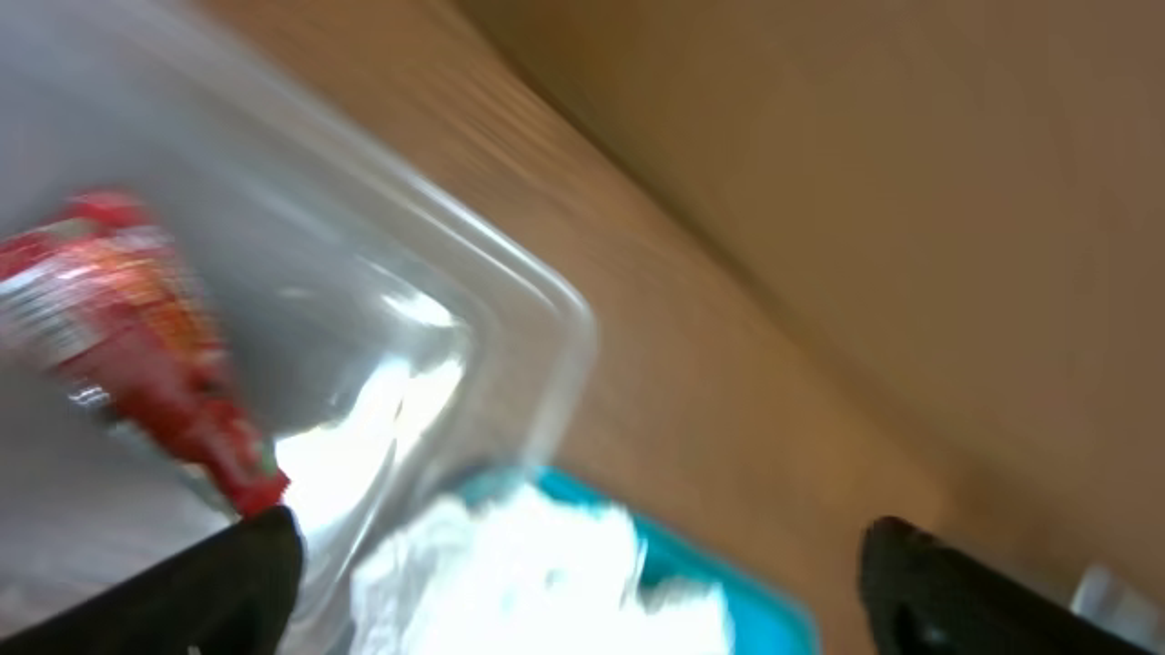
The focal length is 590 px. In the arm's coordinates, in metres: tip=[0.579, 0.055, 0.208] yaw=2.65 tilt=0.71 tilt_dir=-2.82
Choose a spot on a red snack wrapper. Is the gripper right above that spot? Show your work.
Red snack wrapper: pixel (122, 306)
Spot straight below the gripper: (357, 414)
Offset right in the picture ≈ -0.081 m
Offset up in the picture ≈ 0.044 m
Picture right, in the arm's axes = (cos(yaw), sin(yaw)) = (cos(2.65), sin(2.65)) = (-0.882, 0.472)
Picture up, in the arm's axes = (-sin(yaw), cos(yaw)) = (-0.472, -0.882)
Move = offset right × picture right + offset up × picture up = -0.081 × (-0.882, 0.472) + 0.044 × (-0.472, -0.882) = (0.051, -0.077) m
Target = tip + move = (0.579, 0.055) + (0.051, -0.077) = (0.630, -0.022) m
Distance to move = √(0.051² + (-0.077)²) = 0.092 m
Lined up (within 0.02 m)? 0.092 ≥ 0.02, so no
